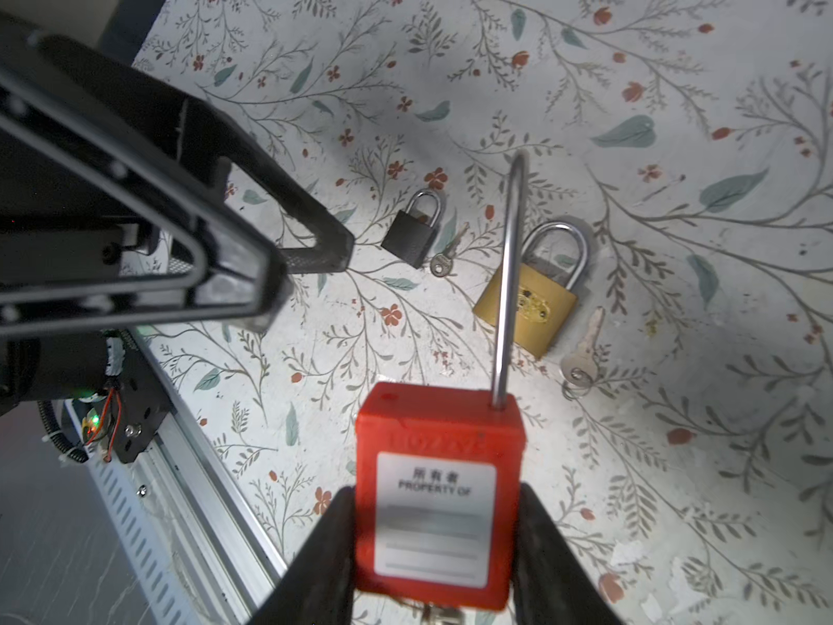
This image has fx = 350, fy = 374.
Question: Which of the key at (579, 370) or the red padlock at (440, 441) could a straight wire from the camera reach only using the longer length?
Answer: the key

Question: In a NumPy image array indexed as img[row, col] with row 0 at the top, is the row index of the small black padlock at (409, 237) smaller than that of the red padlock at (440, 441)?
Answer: yes

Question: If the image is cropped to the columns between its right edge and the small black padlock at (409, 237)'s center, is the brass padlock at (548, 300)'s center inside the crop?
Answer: yes

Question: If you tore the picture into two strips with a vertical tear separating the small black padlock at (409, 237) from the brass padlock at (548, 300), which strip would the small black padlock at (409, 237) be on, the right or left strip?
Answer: left

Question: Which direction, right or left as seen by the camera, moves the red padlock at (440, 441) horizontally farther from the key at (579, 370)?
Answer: left

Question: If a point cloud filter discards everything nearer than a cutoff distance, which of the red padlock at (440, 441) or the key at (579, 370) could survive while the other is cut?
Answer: the key

